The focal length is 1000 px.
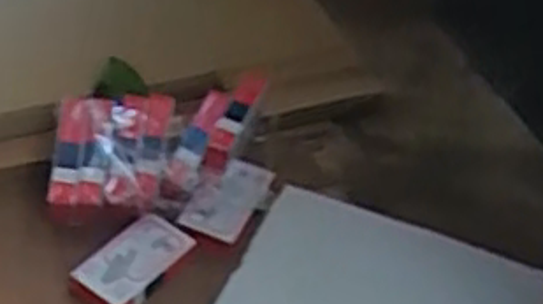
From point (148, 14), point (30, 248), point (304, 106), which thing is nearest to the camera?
point (30, 248)

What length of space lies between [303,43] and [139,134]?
0.204 meters

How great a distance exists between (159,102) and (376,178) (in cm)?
17.6

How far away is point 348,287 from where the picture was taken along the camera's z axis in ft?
1.942

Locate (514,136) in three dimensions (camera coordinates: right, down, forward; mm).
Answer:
(171, -11, 723)

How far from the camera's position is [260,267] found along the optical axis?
59.5 centimetres

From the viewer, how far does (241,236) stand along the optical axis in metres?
0.608

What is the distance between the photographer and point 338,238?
621mm

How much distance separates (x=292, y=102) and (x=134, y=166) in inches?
5.57

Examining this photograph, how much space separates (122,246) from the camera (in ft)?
1.888

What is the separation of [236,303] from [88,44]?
39.2 cm

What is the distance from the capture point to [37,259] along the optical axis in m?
0.577

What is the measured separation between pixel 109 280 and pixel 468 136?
0.969ft

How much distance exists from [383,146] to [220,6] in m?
0.276

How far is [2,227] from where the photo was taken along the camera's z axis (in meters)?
0.586

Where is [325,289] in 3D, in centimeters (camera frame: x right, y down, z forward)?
(3.2, 8.0, 58.5)

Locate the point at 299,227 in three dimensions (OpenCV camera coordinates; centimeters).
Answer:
(1.7, 4.7, 62.2)

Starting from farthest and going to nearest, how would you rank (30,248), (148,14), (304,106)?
(148,14)
(304,106)
(30,248)

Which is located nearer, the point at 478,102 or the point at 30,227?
the point at 30,227

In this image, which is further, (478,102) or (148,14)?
(148,14)

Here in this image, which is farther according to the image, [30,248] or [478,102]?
[478,102]

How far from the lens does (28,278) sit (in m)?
0.564

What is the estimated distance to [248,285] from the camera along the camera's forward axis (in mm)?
584
